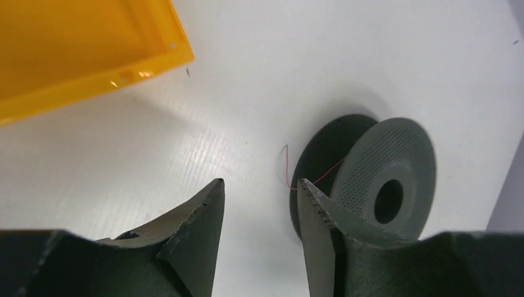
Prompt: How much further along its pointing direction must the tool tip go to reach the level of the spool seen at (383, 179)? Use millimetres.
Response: About 94 millimetres.

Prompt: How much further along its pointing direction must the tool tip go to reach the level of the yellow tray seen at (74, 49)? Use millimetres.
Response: About 106 millimetres.

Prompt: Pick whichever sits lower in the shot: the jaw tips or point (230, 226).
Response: Point (230, 226) is lower in the shot.

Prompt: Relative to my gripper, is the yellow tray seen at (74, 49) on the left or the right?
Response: Confirmed: left.

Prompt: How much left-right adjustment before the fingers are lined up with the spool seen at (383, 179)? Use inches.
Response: I'd say 5.5 inches to the right.

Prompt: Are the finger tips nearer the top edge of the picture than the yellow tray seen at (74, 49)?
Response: No.

